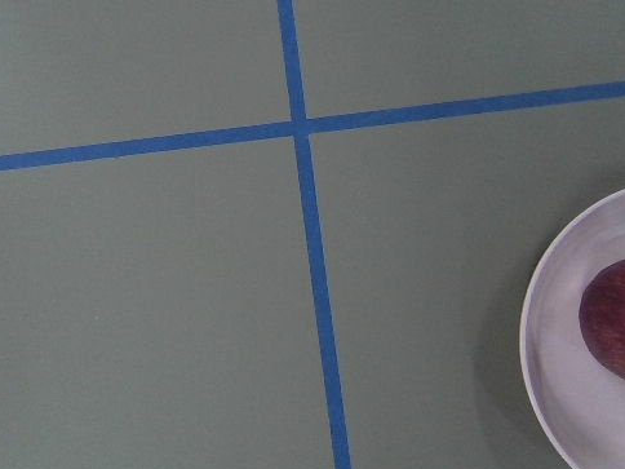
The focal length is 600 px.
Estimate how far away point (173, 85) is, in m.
0.395
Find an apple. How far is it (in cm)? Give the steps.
Location: (614, 315)
Opposite edges: (614, 264), (614, 372)
Apparent span = 372 - 264 = 108 px
True span ≈ 6.1 cm
Depth = focal length · true span / apparent span = 600 · 6.1 / 108 = 33.9 cm
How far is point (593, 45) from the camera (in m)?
0.388
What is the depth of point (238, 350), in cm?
38.1
